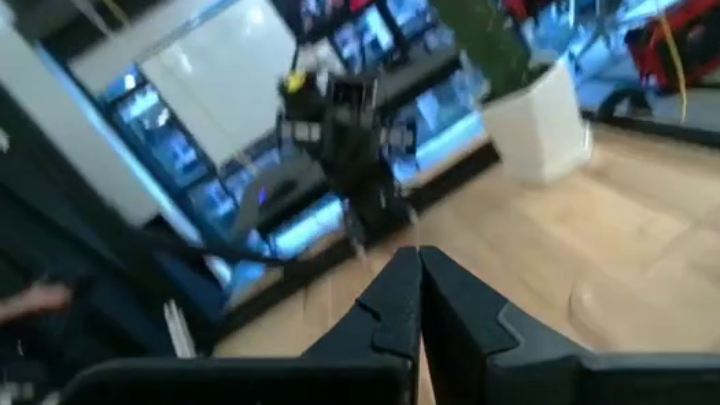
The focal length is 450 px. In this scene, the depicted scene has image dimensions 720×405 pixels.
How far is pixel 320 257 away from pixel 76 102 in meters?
3.053

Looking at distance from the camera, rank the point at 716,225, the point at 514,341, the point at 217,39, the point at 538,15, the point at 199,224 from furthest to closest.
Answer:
the point at 199,224 → the point at 217,39 → the point at 538,15 → the point at 716,225 → the point at 514,341

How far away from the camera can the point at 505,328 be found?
2.53 inches

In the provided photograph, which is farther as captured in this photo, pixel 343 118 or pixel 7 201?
pixel 7 201

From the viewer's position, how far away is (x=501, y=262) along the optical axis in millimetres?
526

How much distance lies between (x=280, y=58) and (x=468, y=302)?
10.411 feet

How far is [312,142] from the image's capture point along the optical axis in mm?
567

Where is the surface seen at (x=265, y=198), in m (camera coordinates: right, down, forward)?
(-0.247, -0.011, 1.183)

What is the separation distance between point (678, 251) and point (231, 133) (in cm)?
310.2

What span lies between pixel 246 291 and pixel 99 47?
2949mm

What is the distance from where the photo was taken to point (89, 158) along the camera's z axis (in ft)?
10.397

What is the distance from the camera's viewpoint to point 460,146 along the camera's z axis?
875 millimetres

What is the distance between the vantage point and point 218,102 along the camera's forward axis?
3.123 m

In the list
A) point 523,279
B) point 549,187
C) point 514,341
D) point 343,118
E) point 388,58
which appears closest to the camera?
point 514,341

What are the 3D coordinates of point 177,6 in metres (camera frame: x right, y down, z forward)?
(-1.214, -1.309, 2.965)

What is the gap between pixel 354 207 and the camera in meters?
0.770

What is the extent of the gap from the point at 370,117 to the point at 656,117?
38.6cm

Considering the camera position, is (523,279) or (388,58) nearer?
(523,279)

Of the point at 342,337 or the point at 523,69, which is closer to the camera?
the point at 342,337

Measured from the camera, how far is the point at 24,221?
7.895 ft

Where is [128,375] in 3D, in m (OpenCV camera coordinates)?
(-0.018, 0.013, 0.036)

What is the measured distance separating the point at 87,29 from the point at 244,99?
3.697 feet

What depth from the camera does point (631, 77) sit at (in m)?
2.813
